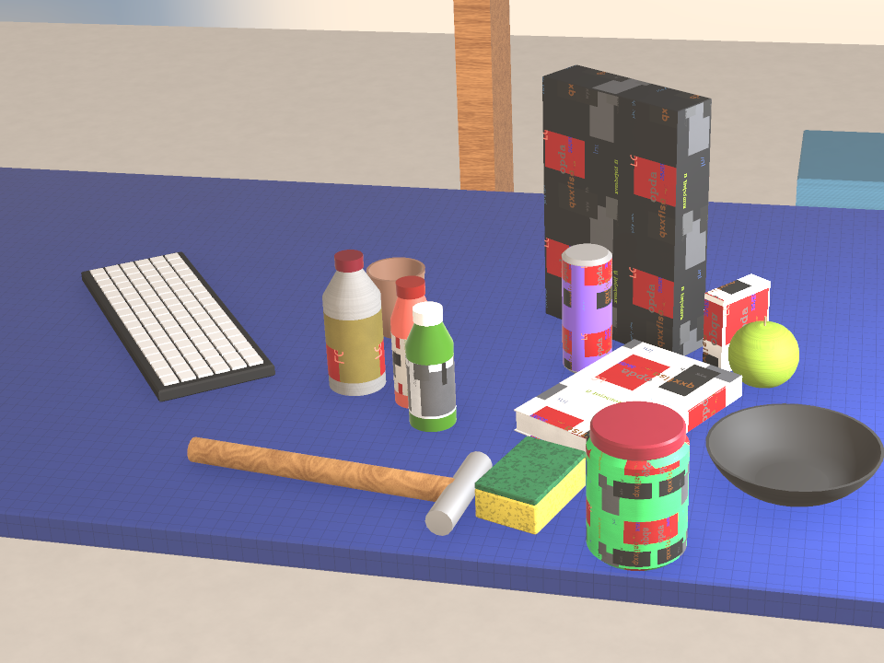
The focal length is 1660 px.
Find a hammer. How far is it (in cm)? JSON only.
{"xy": [354, 476], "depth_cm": 157.0}
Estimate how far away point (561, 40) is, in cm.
607.4
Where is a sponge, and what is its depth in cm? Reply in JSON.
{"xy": [530, 484], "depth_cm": 150.9}
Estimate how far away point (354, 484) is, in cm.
157.4
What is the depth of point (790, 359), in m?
1.70
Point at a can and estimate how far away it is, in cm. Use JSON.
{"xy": [586, 305], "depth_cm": 173.6}
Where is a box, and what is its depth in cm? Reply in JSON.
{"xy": [732, 315], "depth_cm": 174.1}
